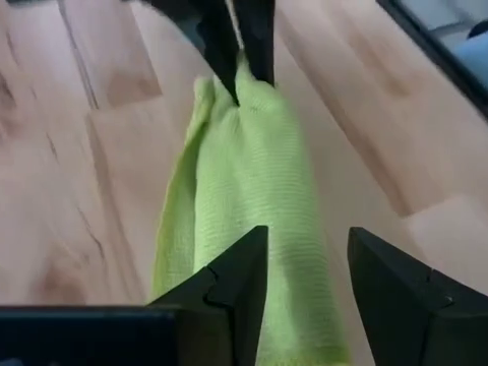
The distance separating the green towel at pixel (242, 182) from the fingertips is 56 millimetres.
